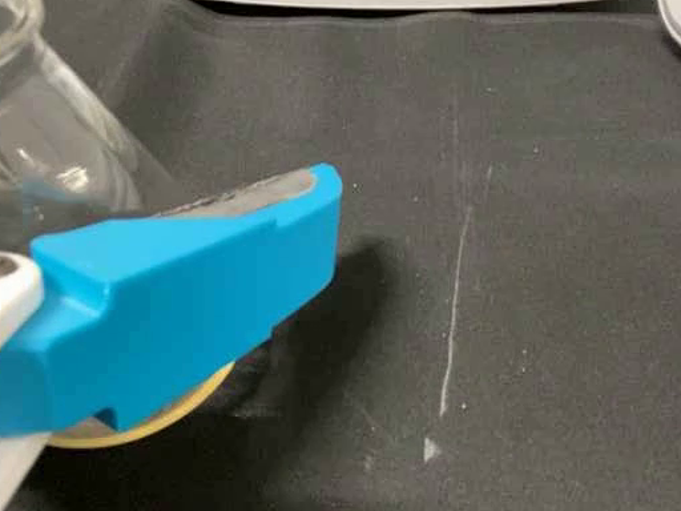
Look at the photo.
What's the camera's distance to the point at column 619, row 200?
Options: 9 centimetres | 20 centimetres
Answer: 20 centimetres
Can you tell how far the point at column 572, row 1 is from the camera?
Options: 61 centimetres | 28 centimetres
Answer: 28 centimetres
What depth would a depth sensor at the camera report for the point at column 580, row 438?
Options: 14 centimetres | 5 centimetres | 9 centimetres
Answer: 14 centimetres
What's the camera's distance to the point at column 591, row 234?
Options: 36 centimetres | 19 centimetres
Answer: 19 centimetres
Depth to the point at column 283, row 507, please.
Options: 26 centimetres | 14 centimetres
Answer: 14 centimetres
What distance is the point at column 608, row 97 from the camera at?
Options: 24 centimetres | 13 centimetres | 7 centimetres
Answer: 24 centimetres
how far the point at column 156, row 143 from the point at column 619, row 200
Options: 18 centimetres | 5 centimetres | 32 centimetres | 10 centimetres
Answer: 18 centimetres
